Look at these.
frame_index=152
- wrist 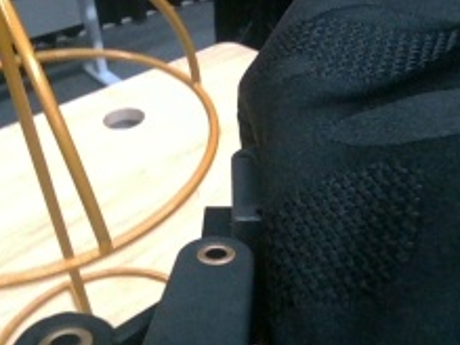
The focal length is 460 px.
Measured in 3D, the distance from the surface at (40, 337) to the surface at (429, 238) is 2.1 inches.
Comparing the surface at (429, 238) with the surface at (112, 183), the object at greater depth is the surface at (112, 183).
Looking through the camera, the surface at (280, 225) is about 3.0 inches away.
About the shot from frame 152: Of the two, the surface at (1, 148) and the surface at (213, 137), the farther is the surface at (1, 148).
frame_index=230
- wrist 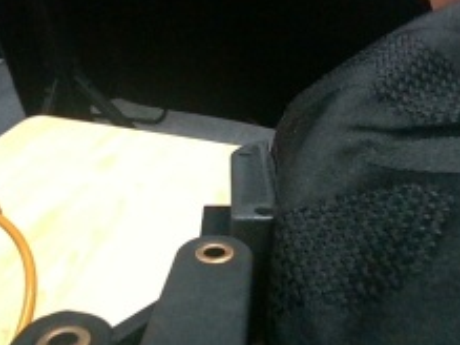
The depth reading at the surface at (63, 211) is 19.6 inches.
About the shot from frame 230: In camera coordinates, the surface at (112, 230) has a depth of 18.4 inches.
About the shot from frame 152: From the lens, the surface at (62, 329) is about 2.4 inches away.
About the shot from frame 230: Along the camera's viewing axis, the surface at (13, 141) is 24.7 inches out.
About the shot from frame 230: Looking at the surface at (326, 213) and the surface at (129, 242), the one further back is the surface at (129, 242).
